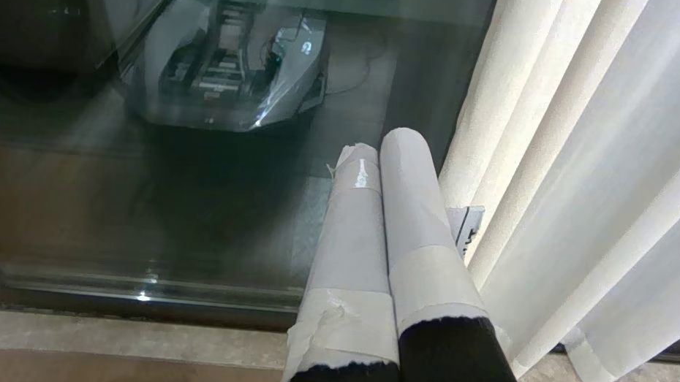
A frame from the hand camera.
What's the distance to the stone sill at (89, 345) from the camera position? 94.7 centimetres
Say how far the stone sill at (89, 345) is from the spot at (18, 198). 33.7 centimetres
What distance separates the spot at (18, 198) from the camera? 80.2 centimetres
